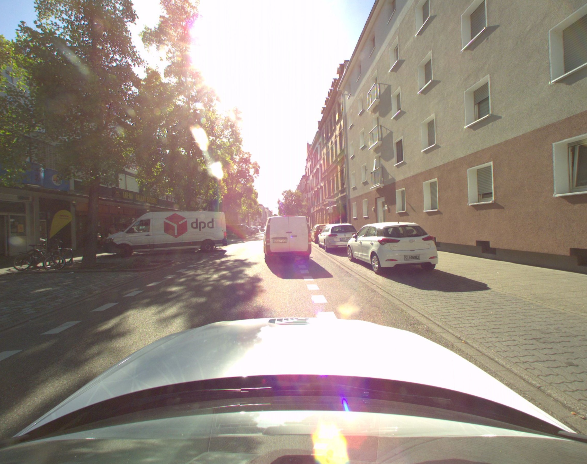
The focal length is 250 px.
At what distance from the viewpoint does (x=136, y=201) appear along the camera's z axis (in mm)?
20644

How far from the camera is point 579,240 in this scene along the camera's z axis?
6080mm

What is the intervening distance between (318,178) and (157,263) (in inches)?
1434

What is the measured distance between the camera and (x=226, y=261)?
10.8 meters

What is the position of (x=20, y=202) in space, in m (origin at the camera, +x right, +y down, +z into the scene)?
(-15.43, -1.63, 13.51)

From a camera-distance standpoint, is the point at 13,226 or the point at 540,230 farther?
the point at 13,226

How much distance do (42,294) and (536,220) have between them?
12998 millimetres

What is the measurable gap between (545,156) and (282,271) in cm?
777

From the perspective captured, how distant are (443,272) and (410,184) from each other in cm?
746

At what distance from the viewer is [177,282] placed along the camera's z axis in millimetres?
6949

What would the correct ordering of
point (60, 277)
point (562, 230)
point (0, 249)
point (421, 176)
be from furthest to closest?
point (0, 249), point (421, 176), point (60, 277), point (562, 230)

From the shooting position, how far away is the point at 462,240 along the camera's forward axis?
9853mm

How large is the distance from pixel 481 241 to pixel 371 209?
33.2ft

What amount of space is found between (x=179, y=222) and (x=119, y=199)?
11355mm

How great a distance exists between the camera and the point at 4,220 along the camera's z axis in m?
13.7

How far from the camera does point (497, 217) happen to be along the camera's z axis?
8254 mm

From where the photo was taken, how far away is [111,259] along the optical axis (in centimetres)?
1256

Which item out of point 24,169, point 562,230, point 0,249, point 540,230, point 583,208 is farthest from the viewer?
point 0,249

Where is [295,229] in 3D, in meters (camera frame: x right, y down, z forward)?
(0.05, -0.11, 9.70)

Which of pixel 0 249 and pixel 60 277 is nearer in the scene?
pixel 60 277

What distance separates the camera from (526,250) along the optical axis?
7484mm

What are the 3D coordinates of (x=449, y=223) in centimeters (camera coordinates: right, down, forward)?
(639, -34, 1047)

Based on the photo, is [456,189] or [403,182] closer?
[456,189]
